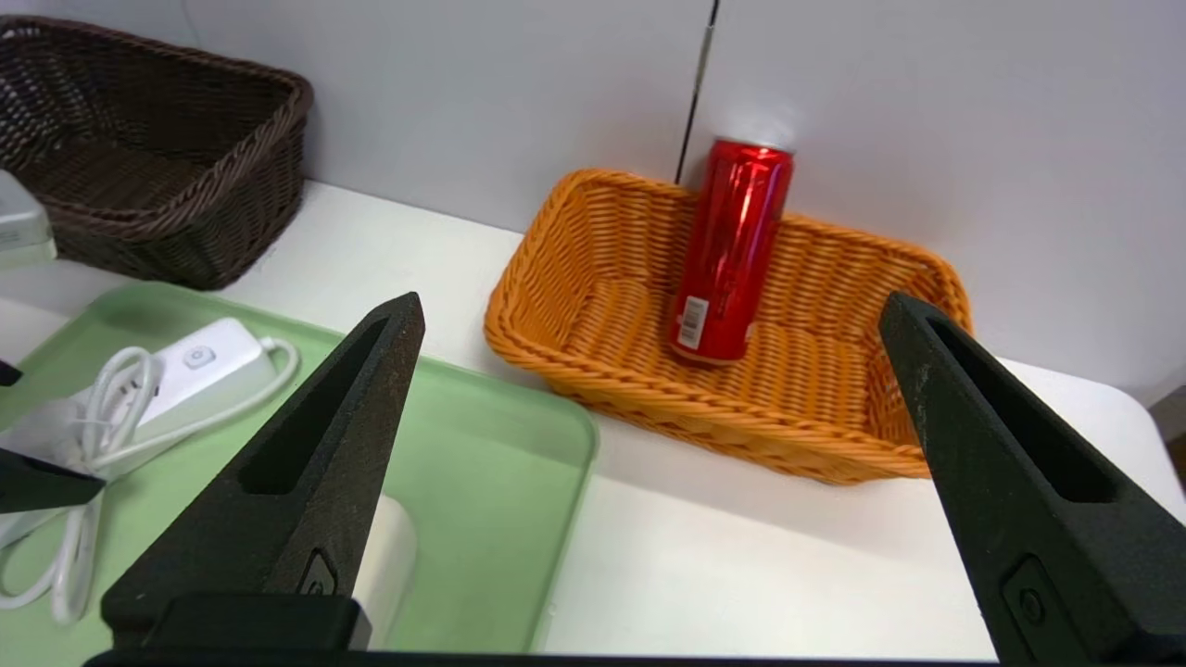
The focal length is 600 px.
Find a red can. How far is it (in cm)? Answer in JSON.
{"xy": [747, 174], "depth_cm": 38.0}
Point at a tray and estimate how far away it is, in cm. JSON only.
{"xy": [496, 443], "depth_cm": 39.9}
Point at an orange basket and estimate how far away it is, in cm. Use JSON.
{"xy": [809, 424], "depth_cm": 32.7}
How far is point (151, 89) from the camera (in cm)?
51.9
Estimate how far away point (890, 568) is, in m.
0.37
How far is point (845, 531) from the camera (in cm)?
38.3
